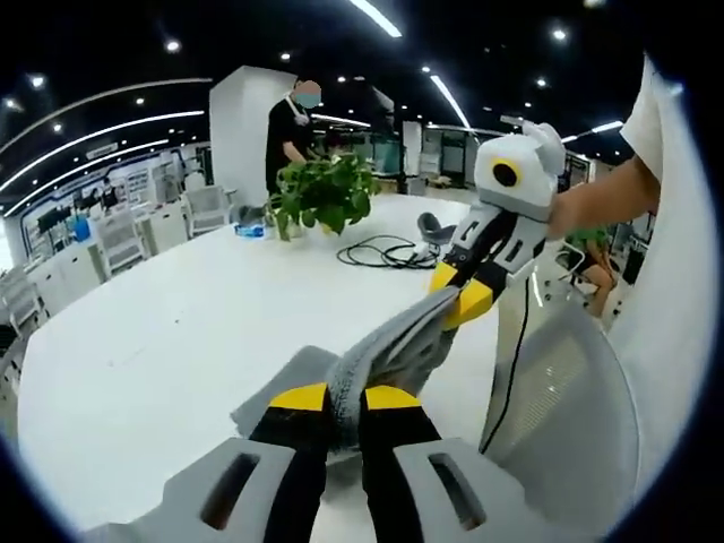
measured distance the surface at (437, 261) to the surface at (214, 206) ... 107 in
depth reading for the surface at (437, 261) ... 27 in
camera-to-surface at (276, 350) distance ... 15 in
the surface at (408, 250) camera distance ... 30 in
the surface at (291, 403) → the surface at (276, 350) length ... 13 in
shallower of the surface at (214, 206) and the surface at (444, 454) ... the surface at (444, 454)
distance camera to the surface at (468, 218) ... 8 in
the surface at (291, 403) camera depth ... 3 in
